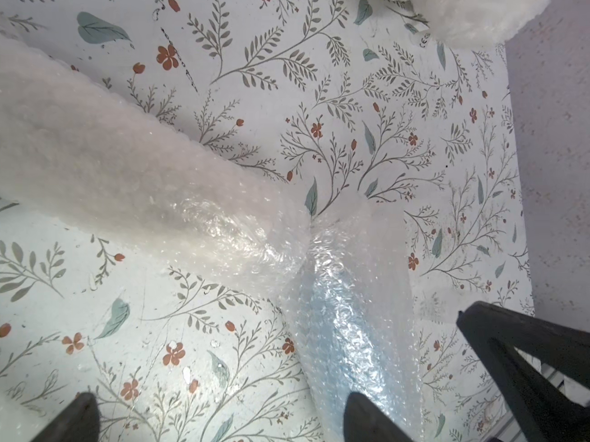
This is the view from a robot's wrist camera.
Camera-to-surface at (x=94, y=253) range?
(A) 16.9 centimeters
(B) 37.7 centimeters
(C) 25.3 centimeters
(A)
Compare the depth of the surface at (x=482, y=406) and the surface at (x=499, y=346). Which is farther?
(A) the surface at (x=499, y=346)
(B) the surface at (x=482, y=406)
(B)
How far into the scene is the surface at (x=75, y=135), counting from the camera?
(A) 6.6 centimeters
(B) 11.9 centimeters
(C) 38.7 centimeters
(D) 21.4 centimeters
(B)
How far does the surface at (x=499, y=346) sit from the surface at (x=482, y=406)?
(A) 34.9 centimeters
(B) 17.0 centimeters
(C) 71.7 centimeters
(A)
